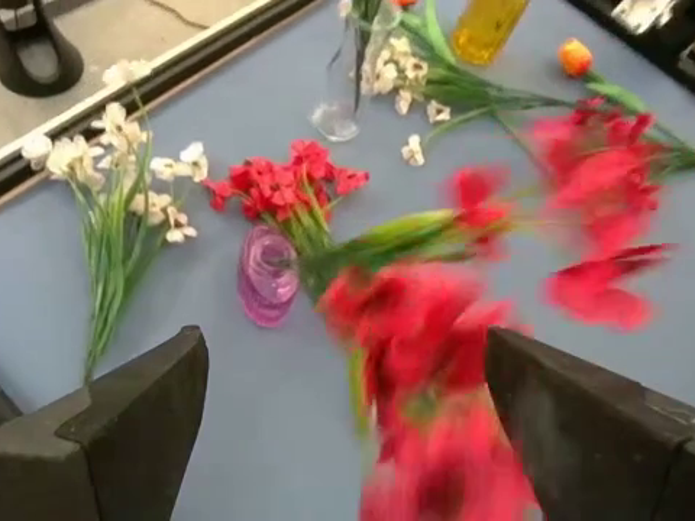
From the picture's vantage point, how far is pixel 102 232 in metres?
0.36

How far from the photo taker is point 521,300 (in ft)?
1.58

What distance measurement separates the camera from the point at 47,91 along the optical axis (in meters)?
1.34

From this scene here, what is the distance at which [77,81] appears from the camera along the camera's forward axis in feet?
4.61

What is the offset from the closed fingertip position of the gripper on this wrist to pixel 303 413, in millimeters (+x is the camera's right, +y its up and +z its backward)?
(-38, -107, -276)

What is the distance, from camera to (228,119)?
0.48 metres

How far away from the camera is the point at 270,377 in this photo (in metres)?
0.39

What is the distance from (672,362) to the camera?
49.8cm

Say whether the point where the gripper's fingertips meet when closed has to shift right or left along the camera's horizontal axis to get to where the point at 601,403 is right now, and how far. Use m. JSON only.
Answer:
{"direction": "right", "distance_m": 0.038}

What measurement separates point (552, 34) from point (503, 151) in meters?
0.23

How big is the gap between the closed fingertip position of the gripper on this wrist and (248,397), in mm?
298

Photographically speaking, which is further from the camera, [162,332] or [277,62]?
[277,62]

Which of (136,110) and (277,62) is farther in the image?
(277,62)

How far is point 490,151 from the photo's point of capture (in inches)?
21.60

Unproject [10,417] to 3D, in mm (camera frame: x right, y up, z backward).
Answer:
(-244, -114, -316)

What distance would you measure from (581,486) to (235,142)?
0.45 m

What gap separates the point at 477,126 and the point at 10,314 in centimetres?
50.8

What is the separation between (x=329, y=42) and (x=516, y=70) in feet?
0.80

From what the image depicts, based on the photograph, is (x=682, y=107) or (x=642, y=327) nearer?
(x=642, y=327)

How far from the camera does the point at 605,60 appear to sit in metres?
0.67

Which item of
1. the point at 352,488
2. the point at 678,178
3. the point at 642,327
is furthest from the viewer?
the point at 678,178

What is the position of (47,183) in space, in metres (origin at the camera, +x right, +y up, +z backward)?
(-0.274, 0.071, -0.403)

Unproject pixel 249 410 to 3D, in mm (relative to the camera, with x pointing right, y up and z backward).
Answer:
(-80, -123, -376)

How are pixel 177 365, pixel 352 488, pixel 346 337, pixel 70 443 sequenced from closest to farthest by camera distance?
pixel 70 443 < pixel 177 365 < pixel 352 488 < pixel 346 337

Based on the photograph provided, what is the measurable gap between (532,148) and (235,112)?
34.3 cm

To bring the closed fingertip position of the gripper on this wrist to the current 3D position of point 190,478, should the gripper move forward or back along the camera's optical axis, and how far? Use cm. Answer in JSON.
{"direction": "forward", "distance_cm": 23.7}

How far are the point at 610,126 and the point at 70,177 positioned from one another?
1.931 feet
